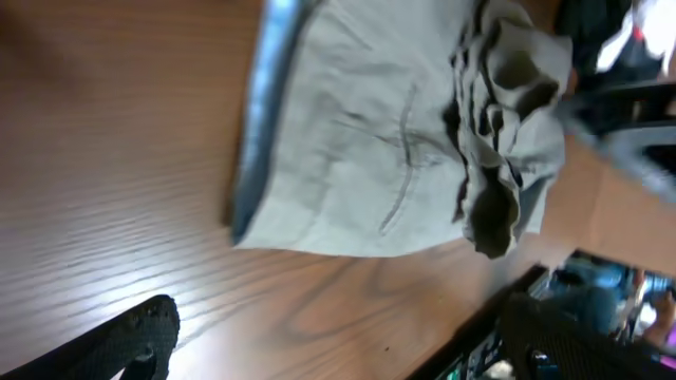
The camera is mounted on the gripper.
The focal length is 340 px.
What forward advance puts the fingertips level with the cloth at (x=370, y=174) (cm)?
Roughly 14.2 centimetres.
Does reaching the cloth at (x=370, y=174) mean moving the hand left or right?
Right.
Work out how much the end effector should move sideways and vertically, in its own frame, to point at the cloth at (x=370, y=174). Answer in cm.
Right 2.1 centimetres, then down 2.0 centimetres.
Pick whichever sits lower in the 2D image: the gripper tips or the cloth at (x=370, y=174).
The gripper tips.
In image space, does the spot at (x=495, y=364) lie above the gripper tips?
No.
